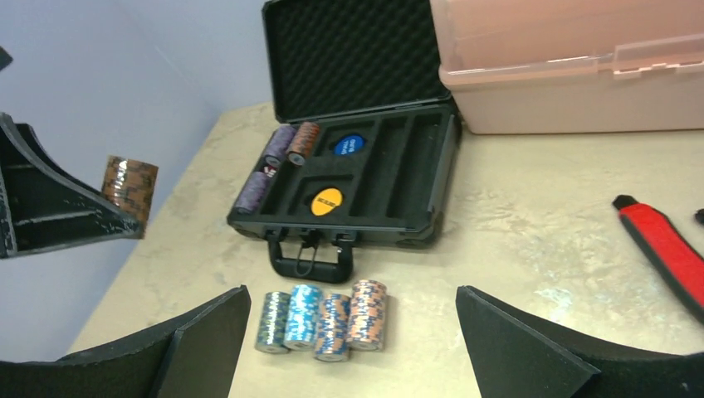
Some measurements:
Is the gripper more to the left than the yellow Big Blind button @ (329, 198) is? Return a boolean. False
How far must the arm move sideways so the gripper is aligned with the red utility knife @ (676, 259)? 27.8 cm to the right
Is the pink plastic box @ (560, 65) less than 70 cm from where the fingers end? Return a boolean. True
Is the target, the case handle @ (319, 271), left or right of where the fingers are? Left
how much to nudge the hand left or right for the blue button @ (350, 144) 0.5 cm to the left
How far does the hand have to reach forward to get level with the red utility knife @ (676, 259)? 10.8 cm
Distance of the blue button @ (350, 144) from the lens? 56.4 cm
